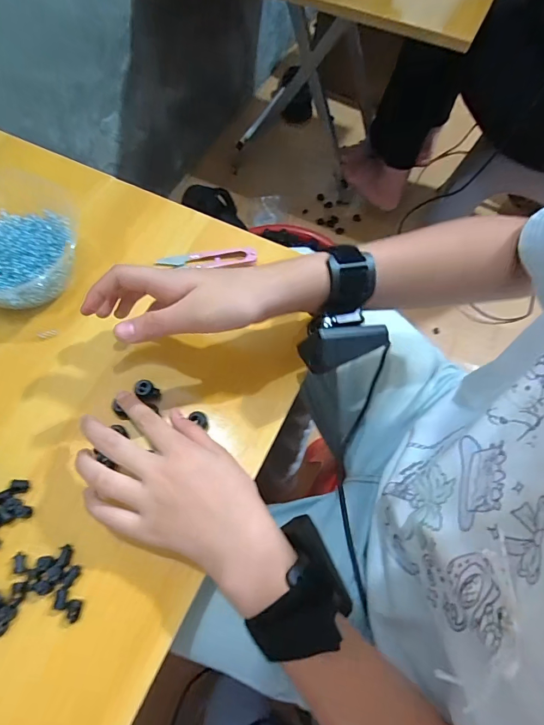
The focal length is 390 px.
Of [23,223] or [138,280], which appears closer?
[138,280]

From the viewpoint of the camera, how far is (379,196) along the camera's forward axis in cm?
106.8

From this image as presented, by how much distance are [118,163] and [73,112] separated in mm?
153

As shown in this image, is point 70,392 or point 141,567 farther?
point 70,392

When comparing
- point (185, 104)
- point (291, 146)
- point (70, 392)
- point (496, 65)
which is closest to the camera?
point (70, 392)

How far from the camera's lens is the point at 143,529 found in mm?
247

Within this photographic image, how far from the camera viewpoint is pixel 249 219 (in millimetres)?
1086

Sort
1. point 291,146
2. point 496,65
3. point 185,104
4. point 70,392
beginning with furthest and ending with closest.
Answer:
point 291,146 > point 185,104 > point 496,65 > point 70,392

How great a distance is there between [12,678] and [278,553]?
204 mm

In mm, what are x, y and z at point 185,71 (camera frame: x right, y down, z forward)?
(-216, -689, 928)

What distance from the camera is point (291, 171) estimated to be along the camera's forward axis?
1.195 meters

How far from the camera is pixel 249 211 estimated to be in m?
1.075

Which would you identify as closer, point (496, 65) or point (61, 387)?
point (61, 387)

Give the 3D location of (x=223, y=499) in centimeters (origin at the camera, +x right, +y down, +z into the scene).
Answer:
(-3.4, 9.2, 25.2)

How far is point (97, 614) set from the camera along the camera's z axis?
25.9 cm

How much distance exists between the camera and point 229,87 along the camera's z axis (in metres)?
1.080

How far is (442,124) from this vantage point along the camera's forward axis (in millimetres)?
1130

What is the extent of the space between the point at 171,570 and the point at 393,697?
159 mm

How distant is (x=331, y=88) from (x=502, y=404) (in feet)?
4.622

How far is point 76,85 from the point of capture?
0.674 metres

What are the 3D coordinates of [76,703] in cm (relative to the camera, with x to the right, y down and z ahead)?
(-13.3, 22.9, 23.6)

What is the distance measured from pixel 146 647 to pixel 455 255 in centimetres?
36.5

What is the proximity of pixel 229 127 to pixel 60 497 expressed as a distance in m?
1.300
